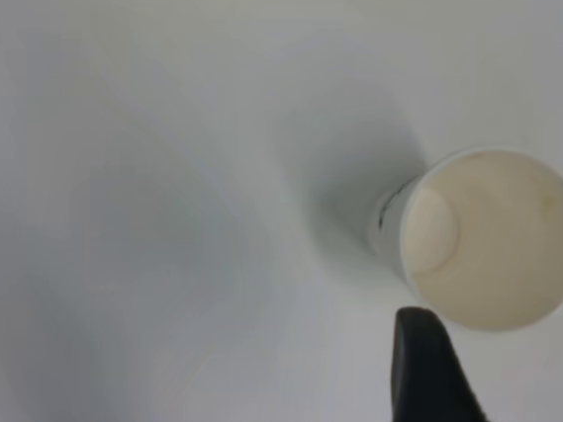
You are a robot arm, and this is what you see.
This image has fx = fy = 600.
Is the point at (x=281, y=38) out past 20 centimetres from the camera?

yes

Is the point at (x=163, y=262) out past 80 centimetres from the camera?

no

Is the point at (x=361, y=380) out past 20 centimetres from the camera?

yes

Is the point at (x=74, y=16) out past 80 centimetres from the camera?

no

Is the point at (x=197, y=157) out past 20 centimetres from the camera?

yes

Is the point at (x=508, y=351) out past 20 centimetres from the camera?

yes

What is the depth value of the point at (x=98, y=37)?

about 37.0 centimetres

